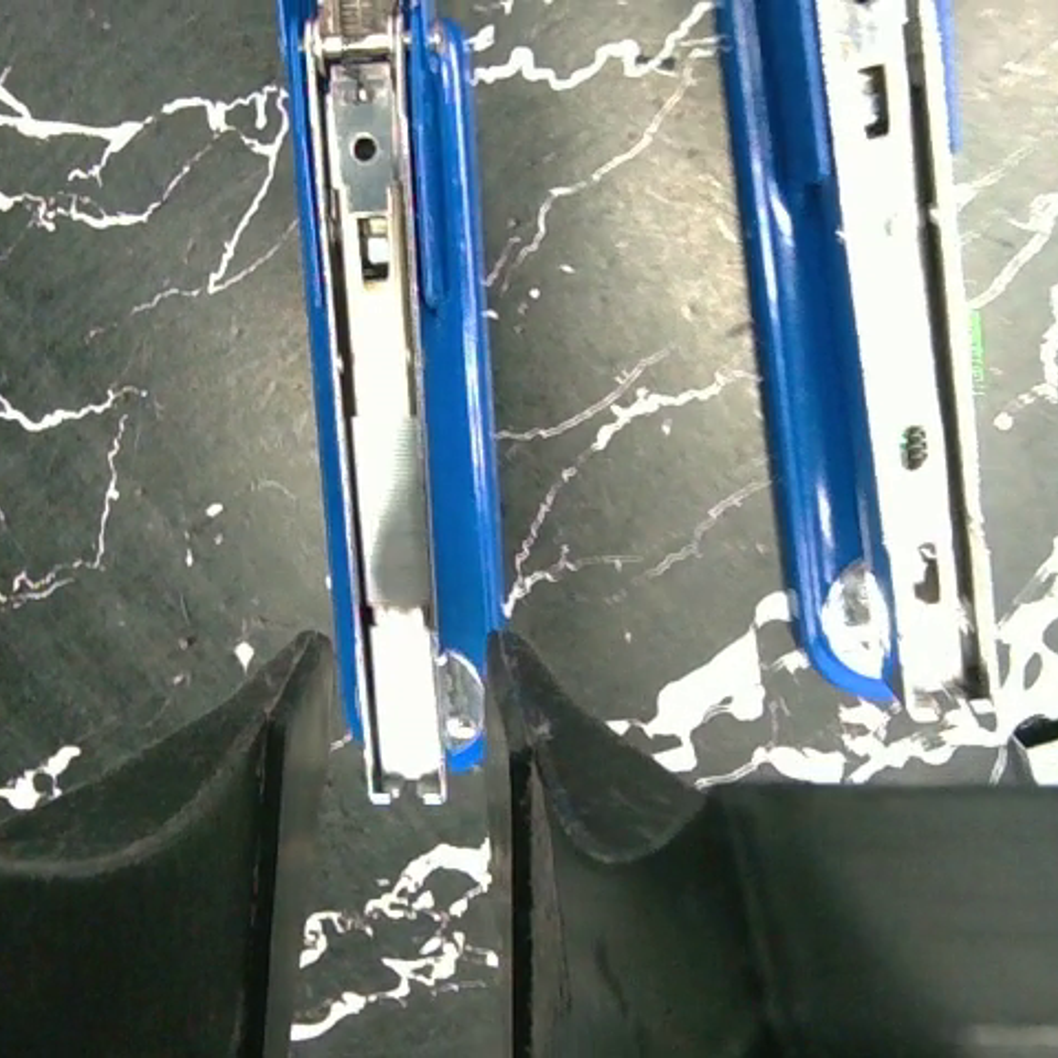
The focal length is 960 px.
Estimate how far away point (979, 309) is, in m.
0.178
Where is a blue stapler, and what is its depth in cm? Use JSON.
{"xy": [838, 65], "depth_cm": 14.2}
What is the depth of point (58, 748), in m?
0.232
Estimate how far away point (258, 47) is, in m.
0.174
